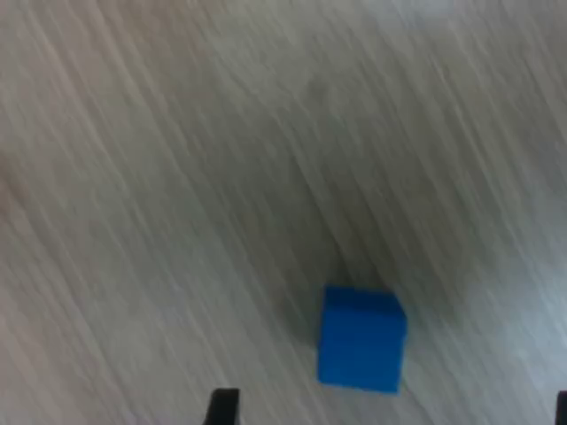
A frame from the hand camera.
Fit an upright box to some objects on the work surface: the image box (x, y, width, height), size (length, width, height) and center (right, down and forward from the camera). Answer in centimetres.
- blue cube: [318, 286, 90, 107]; [2.6, 2.6, 2.6]; [2.5, 4.0, 18.2] cm

